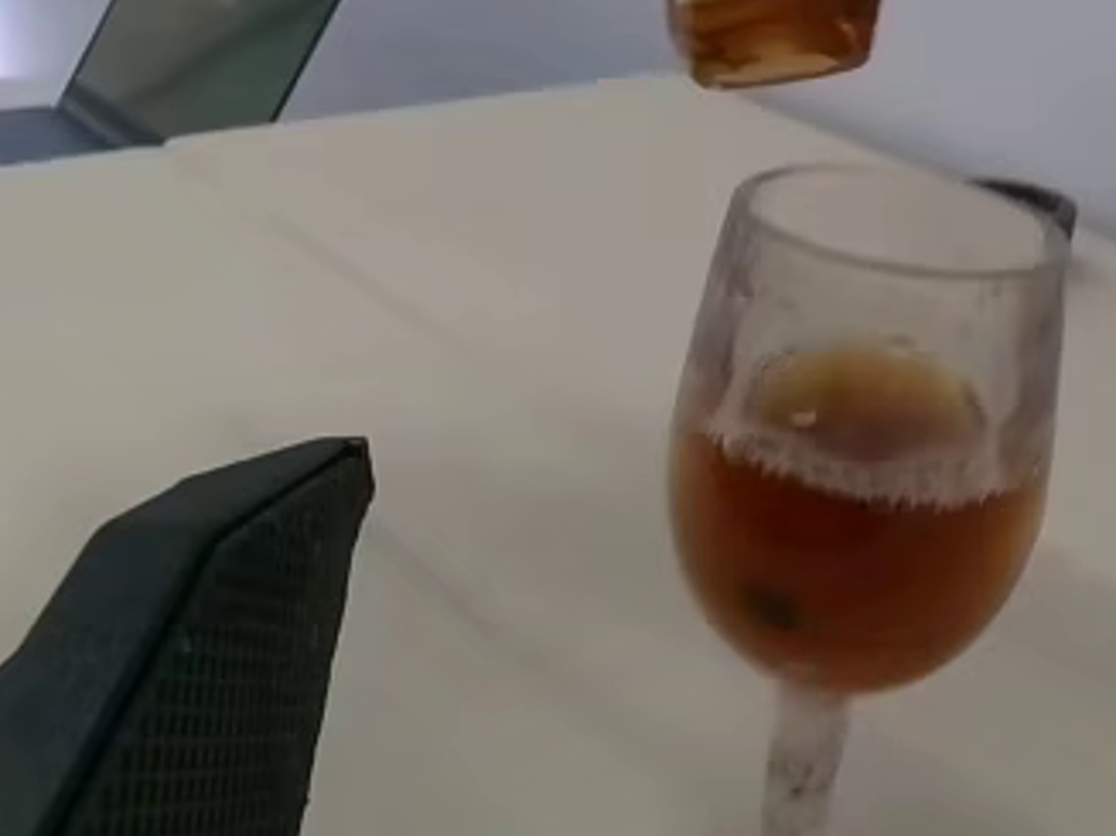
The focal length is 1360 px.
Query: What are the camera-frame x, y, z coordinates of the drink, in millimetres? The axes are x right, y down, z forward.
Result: [27, 27, 216]
